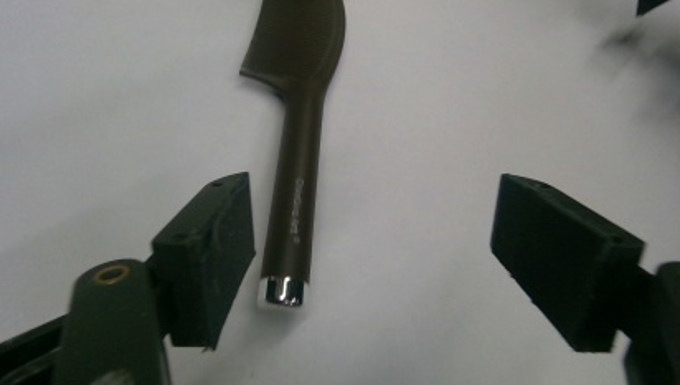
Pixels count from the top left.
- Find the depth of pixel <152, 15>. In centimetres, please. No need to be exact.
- 19 centimetres
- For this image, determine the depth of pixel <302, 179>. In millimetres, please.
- 154 millimetres
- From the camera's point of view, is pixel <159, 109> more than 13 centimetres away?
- yes
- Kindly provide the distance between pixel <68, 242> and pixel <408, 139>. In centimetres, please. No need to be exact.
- 17 centimetres
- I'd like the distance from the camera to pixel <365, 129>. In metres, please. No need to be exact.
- 0.20 metres
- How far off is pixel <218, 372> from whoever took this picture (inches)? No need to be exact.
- 5 inches
